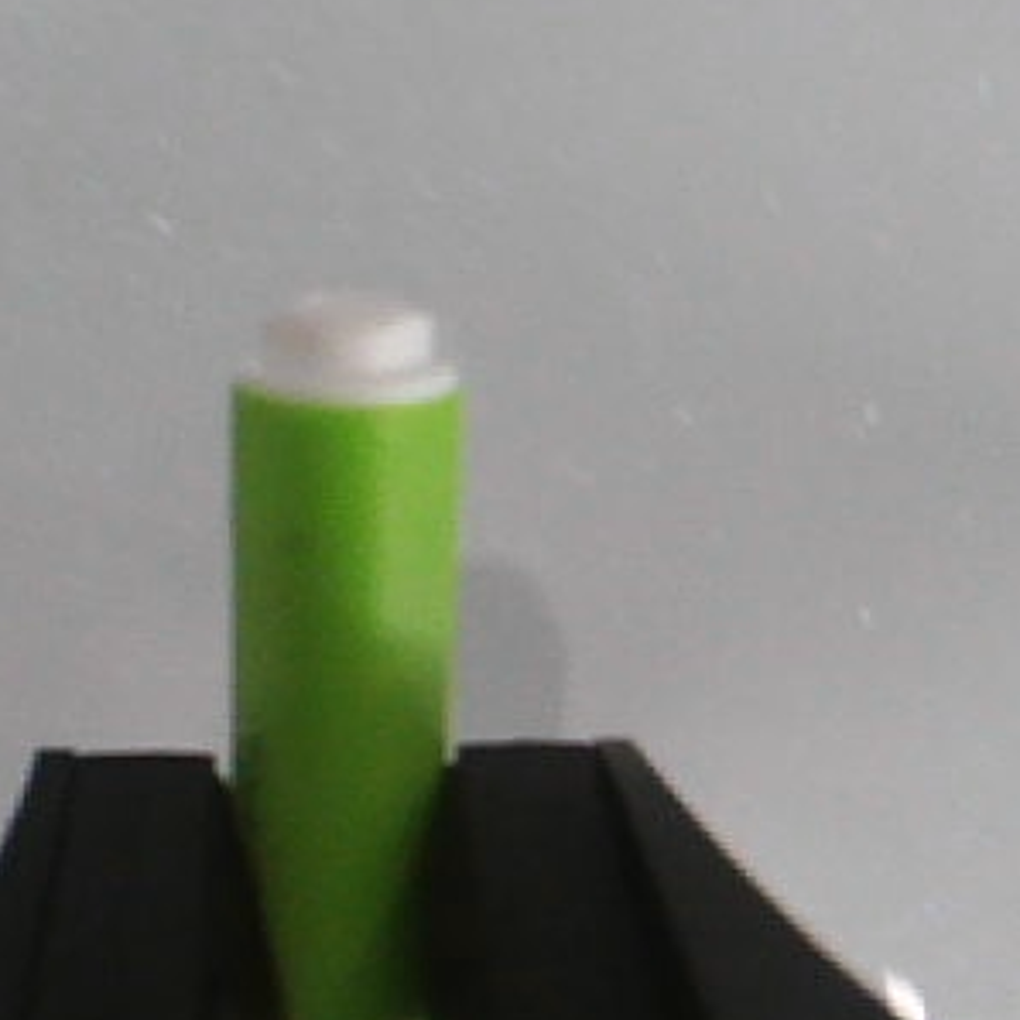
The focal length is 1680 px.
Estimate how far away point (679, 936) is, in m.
0.088
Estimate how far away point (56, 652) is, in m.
0.152
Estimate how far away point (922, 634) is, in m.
0.145
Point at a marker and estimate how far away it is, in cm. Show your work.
Pixel: (340, 775)
Edge pixels: (237, 795), (436, 795)
Apparent size = 436 - 237 = 199 px
Real size ≈ 1.3 cm
Depth = focal length · real size / apparent size = 1680 · 1.3 / 199 = 11.0 cm
